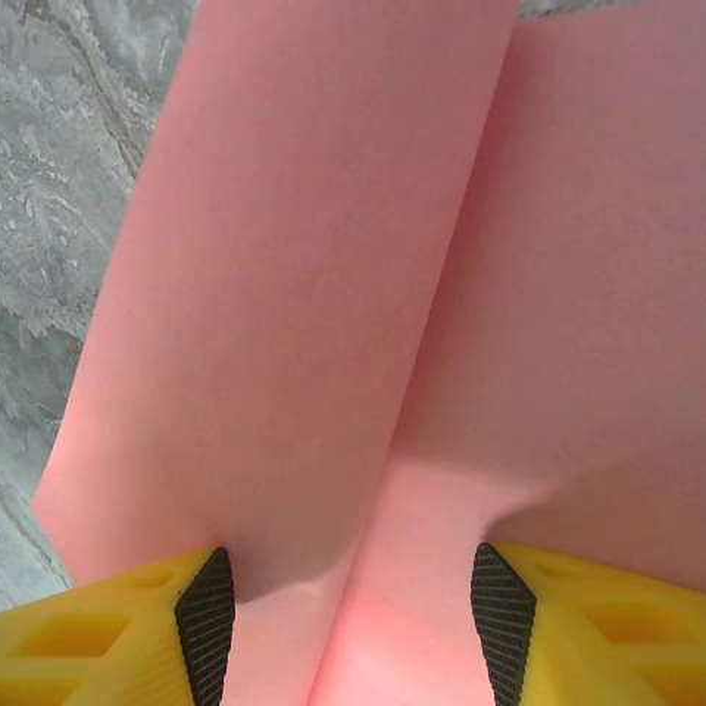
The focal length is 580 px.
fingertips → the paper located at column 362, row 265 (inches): 2
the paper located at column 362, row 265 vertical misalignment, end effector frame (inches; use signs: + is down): -2
